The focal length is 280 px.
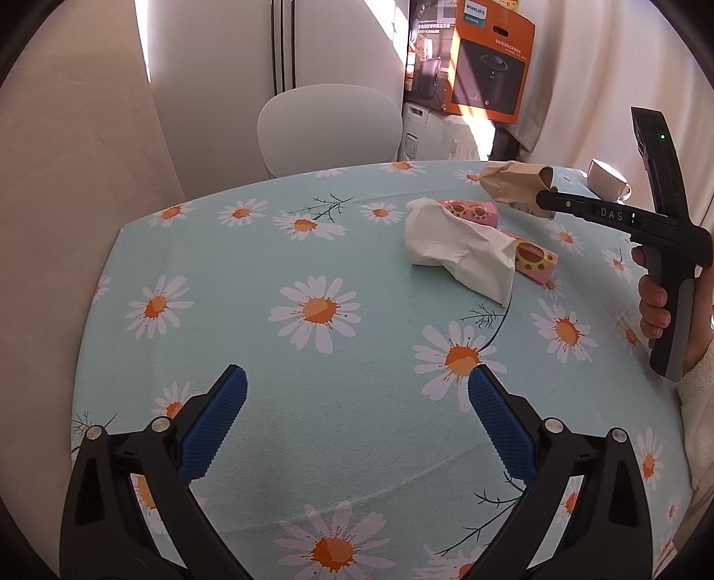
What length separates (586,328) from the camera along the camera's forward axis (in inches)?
6.86

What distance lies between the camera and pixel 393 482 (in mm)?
112

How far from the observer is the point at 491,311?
186mm

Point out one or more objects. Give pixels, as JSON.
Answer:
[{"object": "white mug", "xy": [607, 180]}]

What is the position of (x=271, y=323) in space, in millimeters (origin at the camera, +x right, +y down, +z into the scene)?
(-55, 21, 174)

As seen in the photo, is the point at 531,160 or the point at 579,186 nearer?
the point at 579,186

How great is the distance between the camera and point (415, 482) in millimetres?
111

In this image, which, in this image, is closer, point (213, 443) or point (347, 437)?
point (213, 443)

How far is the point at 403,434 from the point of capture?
5.09 inches

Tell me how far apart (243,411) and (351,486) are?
0.231 feet

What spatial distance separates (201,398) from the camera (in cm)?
8.0

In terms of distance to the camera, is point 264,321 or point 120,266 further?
point 120,266

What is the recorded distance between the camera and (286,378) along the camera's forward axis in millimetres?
149

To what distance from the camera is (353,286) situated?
19.7 centimetres

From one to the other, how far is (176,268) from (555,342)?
1.044 ft

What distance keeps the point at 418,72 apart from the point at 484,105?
11.40 inches

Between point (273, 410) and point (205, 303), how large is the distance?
0.098 metres

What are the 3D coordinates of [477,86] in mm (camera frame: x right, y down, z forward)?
(448, -752, 732)
